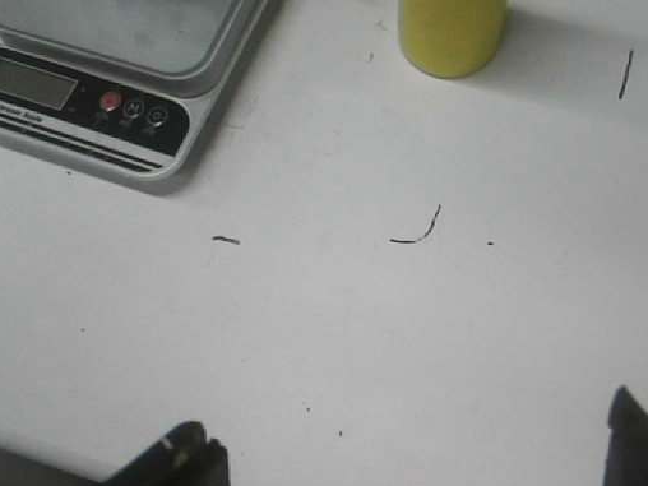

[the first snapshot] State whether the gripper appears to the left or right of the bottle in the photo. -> Left
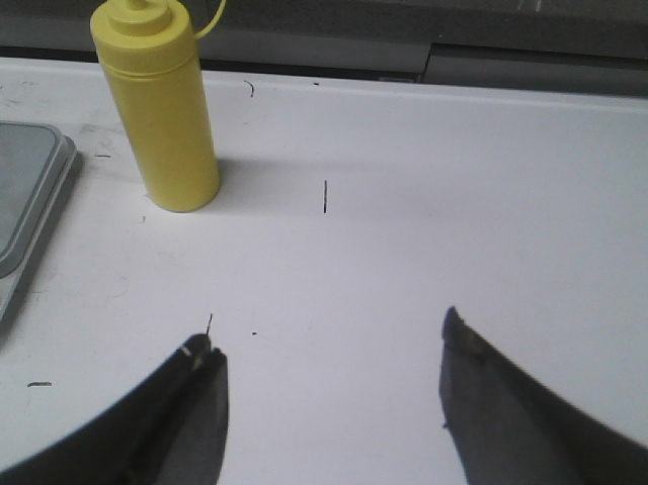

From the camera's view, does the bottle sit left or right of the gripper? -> Left
